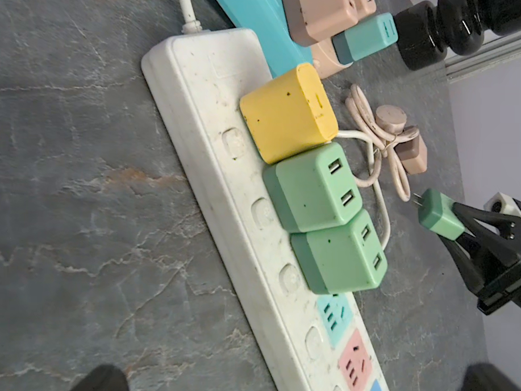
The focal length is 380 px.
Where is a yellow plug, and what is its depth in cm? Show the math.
Location: (288, 112)
Edge pixels: (249, 129), (327, 97)
Apparent size = sqrt((327 - 249)^2 + (129 - 97)^2) = 84 px
Actual size: about 4.8 cm
Distance = focal length * actual size / apparent size = 380 * 4.8 / 84 = 21.7 cm
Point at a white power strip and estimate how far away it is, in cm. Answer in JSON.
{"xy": [201, 69], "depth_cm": 21.0}
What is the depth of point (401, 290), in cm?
41.7
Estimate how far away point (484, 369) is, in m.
0.087
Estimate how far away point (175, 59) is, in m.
0.199
